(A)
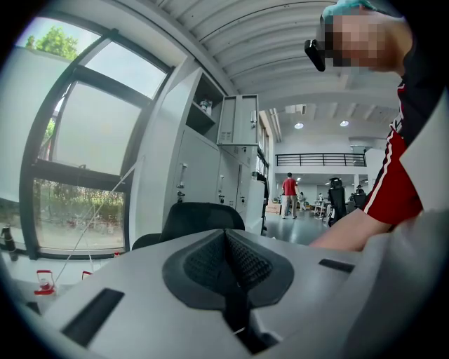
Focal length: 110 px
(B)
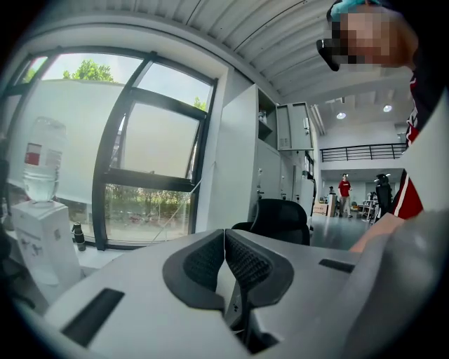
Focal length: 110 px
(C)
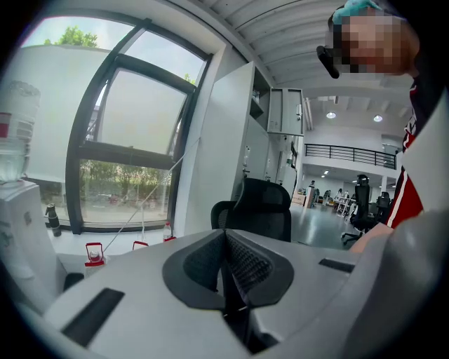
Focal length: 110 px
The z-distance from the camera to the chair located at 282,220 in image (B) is 0.50 metres.
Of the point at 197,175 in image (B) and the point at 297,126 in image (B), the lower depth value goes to the point at 297,126 in image (B).
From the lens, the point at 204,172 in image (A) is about 0.56 metres away.
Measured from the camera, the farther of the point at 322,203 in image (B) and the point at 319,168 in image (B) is the point at 319,168 in image (B).
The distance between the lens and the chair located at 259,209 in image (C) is 0.51 metres.
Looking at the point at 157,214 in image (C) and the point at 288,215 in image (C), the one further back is the point at 157,214 in image (C).
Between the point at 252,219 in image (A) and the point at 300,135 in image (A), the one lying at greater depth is the point at 300,135 in image (A).
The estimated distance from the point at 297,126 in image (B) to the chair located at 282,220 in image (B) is 0.70 metres.
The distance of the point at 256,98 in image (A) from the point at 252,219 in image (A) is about 1.21 metres.
